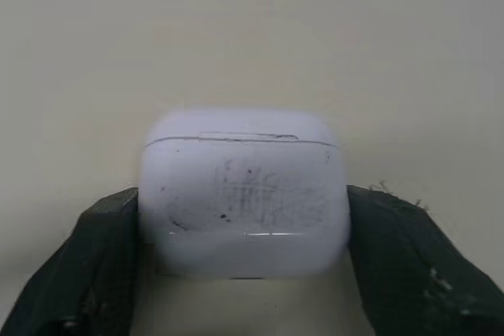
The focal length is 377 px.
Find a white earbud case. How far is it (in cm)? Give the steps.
Position in the image: (241, 190)
Edge pixels: (139, 193), (347, 193)
Apparent span = 347 - 139 = 208 px
Physical span ≈ 5.0 cm
Distance from the camera = focal length × physical span / apparent span = 377 × 5.0 / 208 = 9.1 cm
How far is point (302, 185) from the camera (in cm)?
8.8
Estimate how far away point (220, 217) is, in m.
0.09
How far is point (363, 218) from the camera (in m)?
0.08
